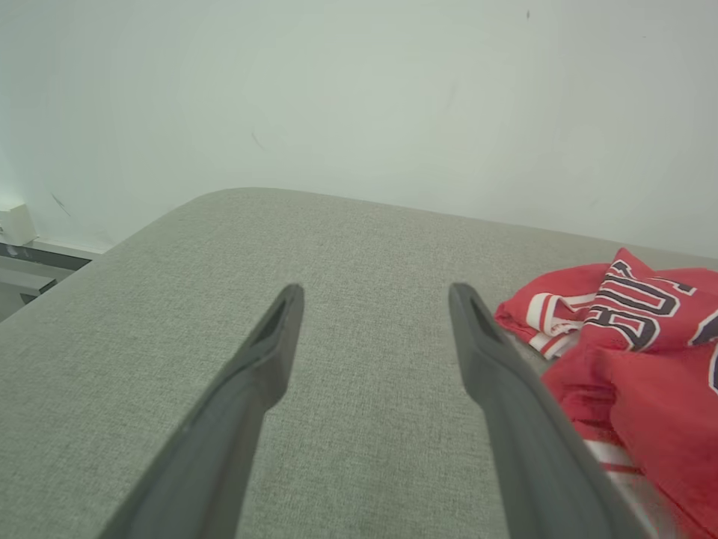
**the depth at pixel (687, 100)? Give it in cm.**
50.0

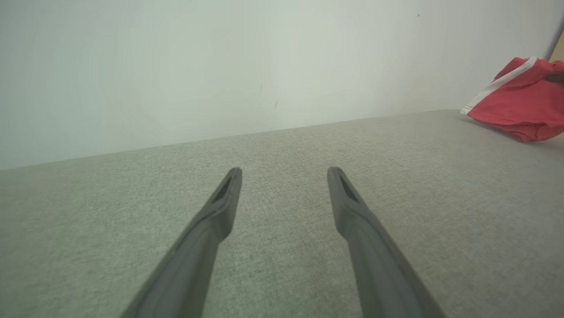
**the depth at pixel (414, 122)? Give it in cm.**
40.6

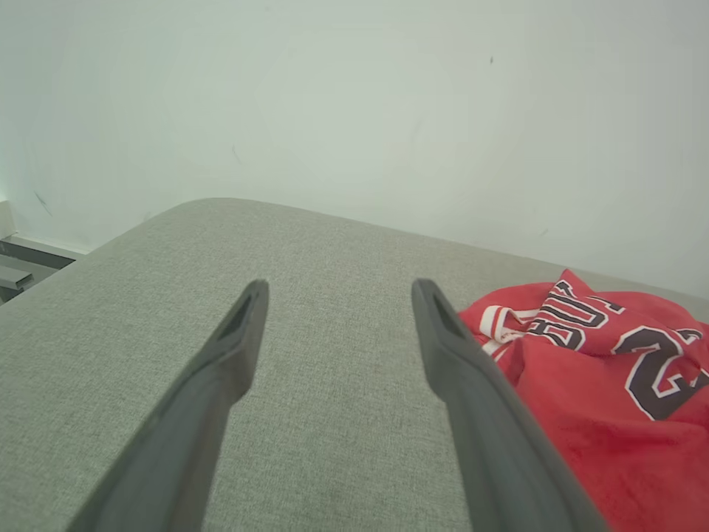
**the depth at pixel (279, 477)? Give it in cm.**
18.8

